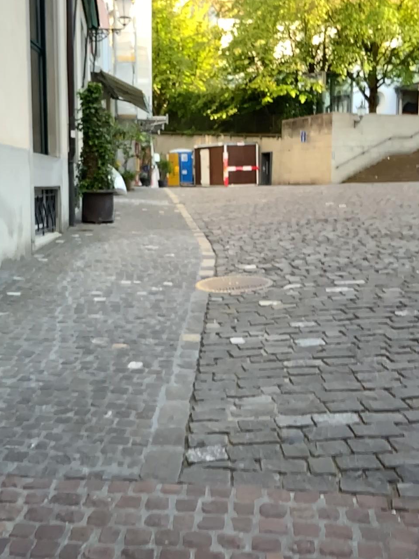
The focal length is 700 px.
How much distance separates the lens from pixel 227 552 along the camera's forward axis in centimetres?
236

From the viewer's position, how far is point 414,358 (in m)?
4.22

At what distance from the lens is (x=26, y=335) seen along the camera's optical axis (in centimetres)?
466

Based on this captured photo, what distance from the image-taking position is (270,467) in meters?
2.97

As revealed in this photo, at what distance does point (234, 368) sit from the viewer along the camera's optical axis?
4.12 m

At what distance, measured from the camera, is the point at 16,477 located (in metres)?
2.84

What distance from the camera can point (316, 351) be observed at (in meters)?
4.37

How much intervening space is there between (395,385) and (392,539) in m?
1.48

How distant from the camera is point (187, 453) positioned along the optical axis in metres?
3.07

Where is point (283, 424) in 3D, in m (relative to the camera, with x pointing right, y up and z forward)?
(0.35, -0.68, 3.38)

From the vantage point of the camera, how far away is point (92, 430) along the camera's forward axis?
3.28 metres

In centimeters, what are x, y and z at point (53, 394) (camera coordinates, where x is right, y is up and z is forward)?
(-82, -60, 369)

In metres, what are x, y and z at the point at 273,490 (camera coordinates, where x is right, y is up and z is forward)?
(0.24, -0.81, 2.78)
